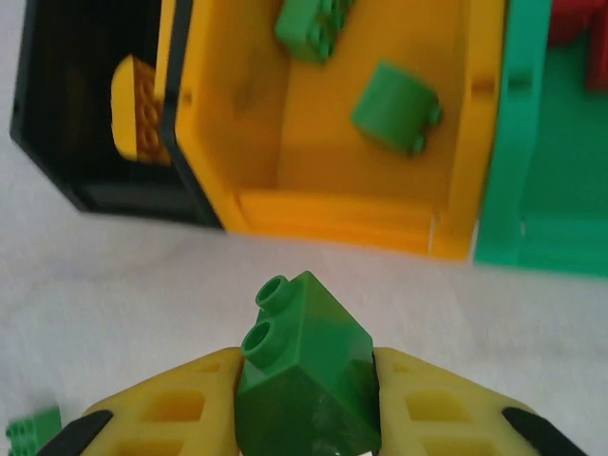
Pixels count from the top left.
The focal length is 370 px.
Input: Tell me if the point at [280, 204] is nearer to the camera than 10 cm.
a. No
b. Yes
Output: a
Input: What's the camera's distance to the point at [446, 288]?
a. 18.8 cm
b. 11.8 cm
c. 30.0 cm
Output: a
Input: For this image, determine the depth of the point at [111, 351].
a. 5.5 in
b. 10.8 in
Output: b
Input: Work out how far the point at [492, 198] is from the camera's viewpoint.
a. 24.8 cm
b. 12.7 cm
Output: b
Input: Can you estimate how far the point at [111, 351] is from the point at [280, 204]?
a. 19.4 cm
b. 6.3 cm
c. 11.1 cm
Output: a
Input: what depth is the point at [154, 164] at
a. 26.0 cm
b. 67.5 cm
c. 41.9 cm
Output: a
